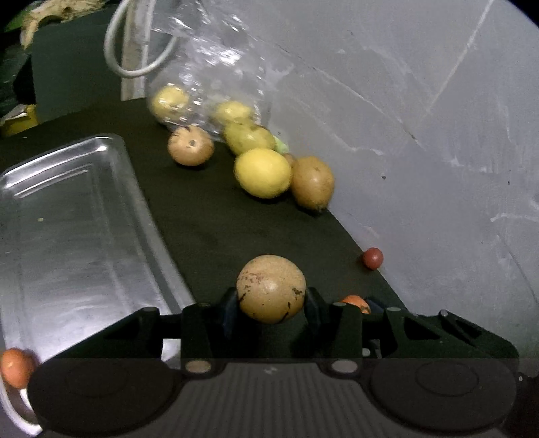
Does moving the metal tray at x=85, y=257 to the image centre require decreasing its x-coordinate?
no
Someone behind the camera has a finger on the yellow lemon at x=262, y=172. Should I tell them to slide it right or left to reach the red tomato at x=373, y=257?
right
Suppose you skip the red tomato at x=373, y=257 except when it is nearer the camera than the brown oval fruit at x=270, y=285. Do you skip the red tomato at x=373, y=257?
yes
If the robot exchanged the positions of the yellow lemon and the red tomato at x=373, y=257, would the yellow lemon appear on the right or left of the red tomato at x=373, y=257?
right
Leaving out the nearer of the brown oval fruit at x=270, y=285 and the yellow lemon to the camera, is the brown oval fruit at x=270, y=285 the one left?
no
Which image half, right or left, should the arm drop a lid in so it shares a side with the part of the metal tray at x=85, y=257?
left
